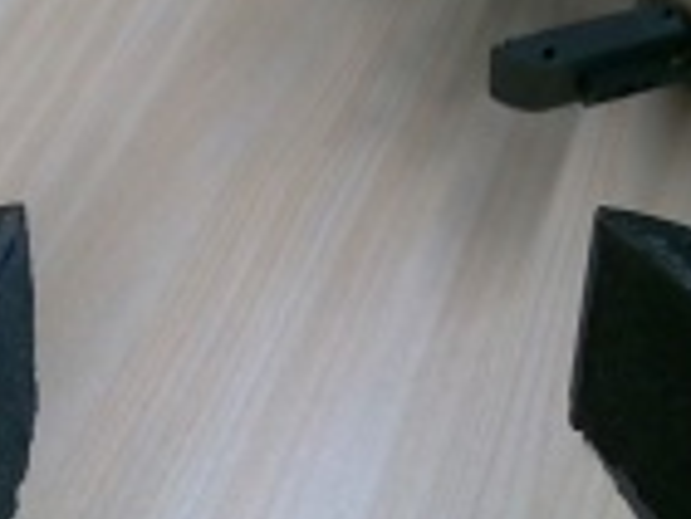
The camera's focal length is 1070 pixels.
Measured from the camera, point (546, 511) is 9.4in away.
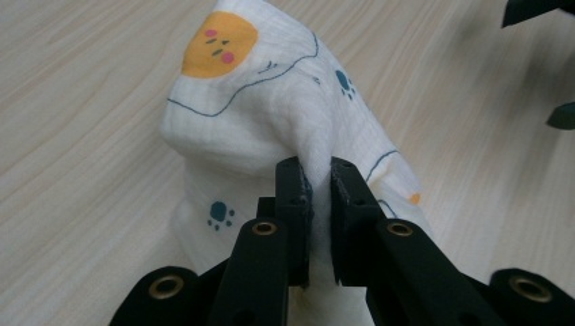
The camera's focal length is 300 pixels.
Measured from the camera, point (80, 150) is 6.8in away.
